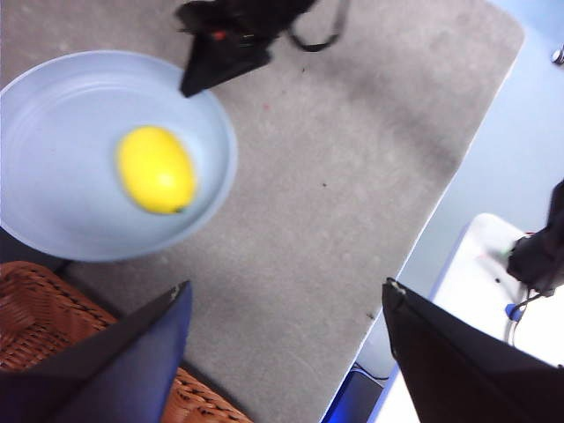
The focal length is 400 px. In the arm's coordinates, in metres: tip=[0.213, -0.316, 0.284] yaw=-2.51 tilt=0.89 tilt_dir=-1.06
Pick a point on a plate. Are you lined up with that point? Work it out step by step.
Plate: pixel (62, 221)
Spot straight below the gripper: (248, 390)
Offset right in the image ≈ -0.189 m
Offset up in the image ≈ 0.145 m
Image right, in the arm's axes = (cos(yaw), sin(yaw)) = (cos(-2.51), sin(-2.51)) = (-0.807, -0.590)
Image up, in the arm's axes = (-sin(yaw), cos(yaw)) = (0.590, -0.807)
Move = offset right · image right + offset up · image up = -0.189 · (-0.807, -0.590) + 0.145 · (0.590, -0.807) = (0.238, -0.006) m
Target = tip + move = (0.213, -0.316) + (0.238, -0.006) = (0.451, -0.322) m
Distance to move = √(0.238² + (-0.006)²) = 0.238 m
Lined up (within 0.02 m)? 0.238 ≥ 0.02, so no
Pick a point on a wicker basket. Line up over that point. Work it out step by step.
Wicker basket: pixel (35, 322)
Spot straight below the gripper: (248, 390)
Offset right in the image ≈ -0.193 m
Offset up in the image ≈ 0.053 m
Image right, in the arm's axes = (cos(yaw), sin(yaw)) = (cos(-2.51), sin(-2.51)) = (-0.807, -0.590)
Image up, in the arm's axes = (-sin(yaw), cos(yaw)) = (0.590, -0.807)
Move = offset right · image right + offset up · image up = -0.193 · (-0.807, -0.590) + 0.053 · (0.590, -0.807) = (0.187, 0.071) m
Target = tip + move = (0.213, -0.316) + (0.187, 0.071) = (0.400, -0.245) m
Distance to move = √(0.187² + 0.071²) = 0.200 m
Lined up before the move (within 0.02 m)? 0.200 ≥ 0.02, so no
